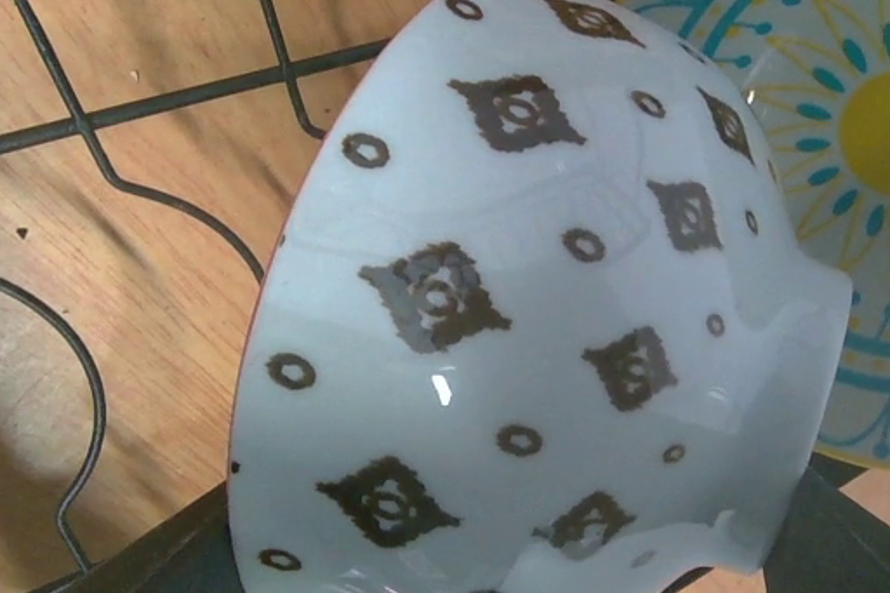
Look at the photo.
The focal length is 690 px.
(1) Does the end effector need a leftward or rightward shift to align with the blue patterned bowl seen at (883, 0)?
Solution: Should be right.
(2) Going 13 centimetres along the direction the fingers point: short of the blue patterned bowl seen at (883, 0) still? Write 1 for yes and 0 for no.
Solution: 0
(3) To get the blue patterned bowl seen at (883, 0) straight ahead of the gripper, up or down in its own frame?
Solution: You'd move up.
